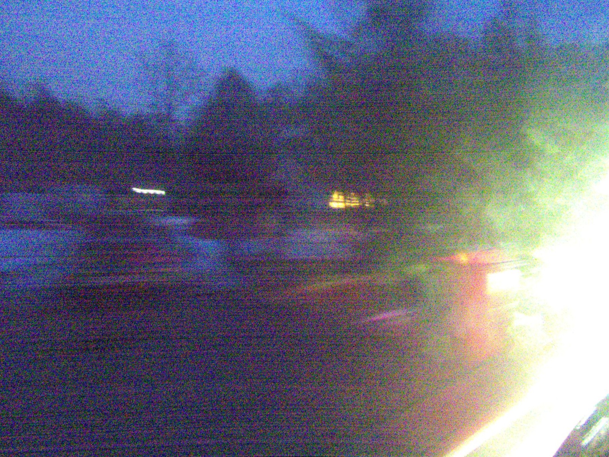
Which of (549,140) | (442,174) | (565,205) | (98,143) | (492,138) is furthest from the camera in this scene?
(98,143)

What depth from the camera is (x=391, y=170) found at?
7.95m

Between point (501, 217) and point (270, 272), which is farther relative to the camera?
point (501, 217)

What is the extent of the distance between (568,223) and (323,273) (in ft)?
44.1

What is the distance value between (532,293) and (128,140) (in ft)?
213

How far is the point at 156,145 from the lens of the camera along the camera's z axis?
178ft

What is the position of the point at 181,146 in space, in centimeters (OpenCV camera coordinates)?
(-666, -423, 2021)

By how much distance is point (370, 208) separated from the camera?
7.83 meters

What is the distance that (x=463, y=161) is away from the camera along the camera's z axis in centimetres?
1036

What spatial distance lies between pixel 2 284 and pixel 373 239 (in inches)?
282

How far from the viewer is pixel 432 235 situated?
9.16 meters

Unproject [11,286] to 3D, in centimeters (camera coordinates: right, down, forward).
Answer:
(-519, 98, 659)

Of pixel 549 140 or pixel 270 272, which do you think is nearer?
pixel 270 272

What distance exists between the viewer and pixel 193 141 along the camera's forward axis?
787 inches

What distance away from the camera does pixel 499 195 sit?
37.9 ft

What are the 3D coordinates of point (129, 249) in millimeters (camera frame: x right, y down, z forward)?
(-2548, 293, 5457)

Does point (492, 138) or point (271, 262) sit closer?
point (271, 262)

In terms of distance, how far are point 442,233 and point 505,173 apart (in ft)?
13.3

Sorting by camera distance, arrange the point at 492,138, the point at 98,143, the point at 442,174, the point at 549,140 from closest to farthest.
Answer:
1. the point at 442,174
2. the point at 492,138
3. the point at 549,140
4. the point at 98,143

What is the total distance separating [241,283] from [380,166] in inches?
146

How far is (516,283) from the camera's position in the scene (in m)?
7.31

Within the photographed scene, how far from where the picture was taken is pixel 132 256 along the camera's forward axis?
547 centimetres

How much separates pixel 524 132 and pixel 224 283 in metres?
9.53
